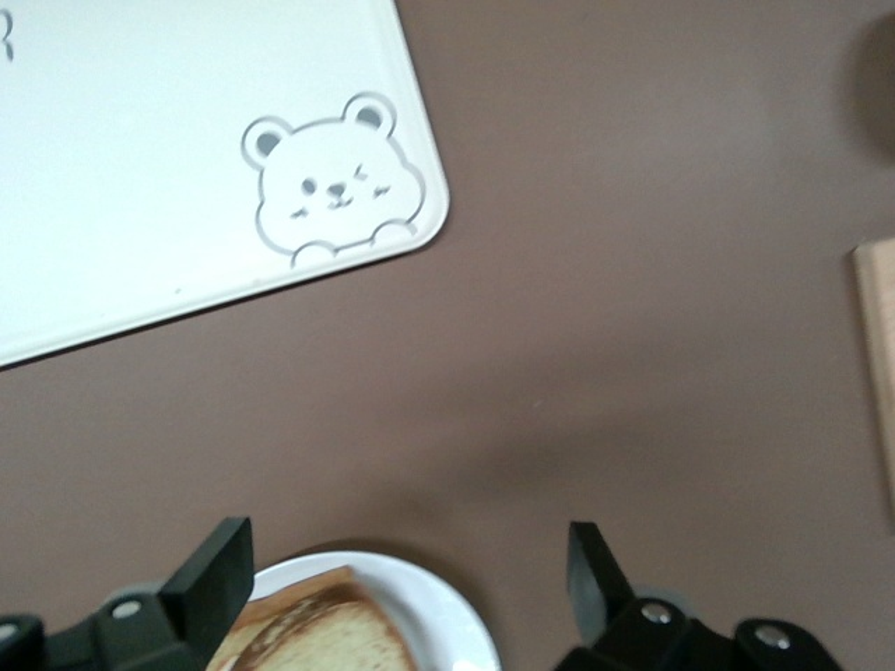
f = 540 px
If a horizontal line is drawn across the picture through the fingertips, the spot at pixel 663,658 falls below it.
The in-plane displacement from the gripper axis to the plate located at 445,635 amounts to 0.9 centimeters to the right and 17.3 centimeters down.
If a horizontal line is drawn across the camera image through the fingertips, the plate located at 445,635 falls below it.
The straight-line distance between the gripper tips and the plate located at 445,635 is 26.0 centimeters.
